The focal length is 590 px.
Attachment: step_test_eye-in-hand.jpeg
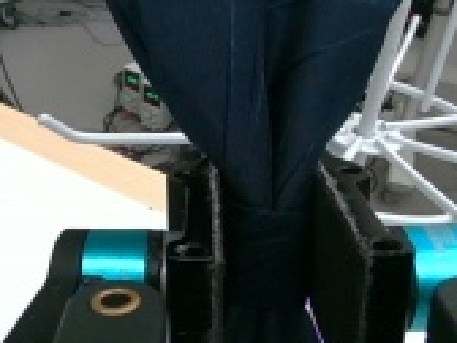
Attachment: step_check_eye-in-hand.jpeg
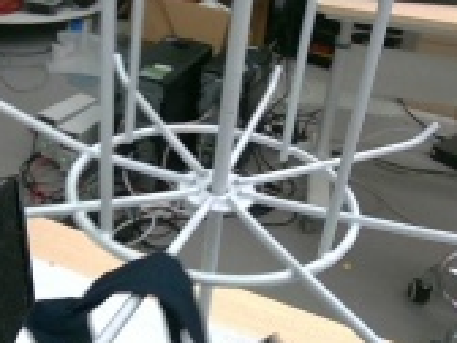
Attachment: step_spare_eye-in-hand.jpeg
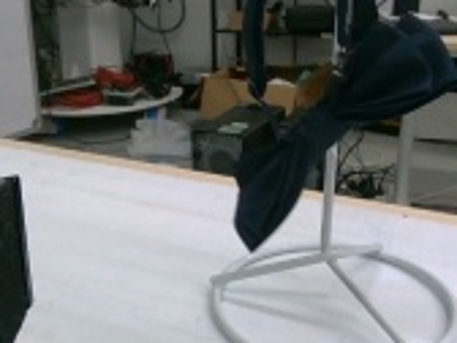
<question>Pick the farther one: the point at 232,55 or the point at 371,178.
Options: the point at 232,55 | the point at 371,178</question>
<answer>the point at 232,55</answer>
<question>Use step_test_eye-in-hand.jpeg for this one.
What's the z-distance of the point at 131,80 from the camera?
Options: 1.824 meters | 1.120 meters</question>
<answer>1.824 meters</answer>
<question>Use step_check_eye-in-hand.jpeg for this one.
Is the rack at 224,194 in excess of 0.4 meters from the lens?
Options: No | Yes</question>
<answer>No</answer>
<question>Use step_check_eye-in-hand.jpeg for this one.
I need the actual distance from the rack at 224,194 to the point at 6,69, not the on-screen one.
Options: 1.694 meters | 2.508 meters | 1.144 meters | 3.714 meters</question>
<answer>2.508 meters</answer>
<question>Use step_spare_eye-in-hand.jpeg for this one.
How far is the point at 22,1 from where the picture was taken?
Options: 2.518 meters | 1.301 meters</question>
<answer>2.518 meters</answer>
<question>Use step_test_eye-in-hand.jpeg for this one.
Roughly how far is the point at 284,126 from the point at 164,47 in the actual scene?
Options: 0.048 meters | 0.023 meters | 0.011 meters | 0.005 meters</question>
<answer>0.023 meters</answer>
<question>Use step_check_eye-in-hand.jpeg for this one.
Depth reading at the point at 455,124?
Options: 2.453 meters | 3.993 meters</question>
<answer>2.453 meters</answer>
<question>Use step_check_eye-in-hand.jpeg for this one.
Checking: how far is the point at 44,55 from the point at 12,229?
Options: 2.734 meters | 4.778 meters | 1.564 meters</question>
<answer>2.734 meters</answer>
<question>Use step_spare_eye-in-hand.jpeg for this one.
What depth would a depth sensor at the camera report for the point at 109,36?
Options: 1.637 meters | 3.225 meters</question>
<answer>3.225 meters</answer>
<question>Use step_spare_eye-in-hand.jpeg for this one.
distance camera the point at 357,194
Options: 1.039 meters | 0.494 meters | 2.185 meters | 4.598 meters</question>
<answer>2.185 meters</answer>
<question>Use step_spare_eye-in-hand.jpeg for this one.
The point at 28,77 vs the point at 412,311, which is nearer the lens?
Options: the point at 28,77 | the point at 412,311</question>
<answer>the point at 412,311</answer>
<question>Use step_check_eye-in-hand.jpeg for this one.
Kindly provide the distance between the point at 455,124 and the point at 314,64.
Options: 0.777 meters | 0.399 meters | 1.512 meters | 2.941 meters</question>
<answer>0.777 meters</answer>
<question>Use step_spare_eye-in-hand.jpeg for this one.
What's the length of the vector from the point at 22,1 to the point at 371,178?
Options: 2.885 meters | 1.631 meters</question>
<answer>1.631 meters</answer>
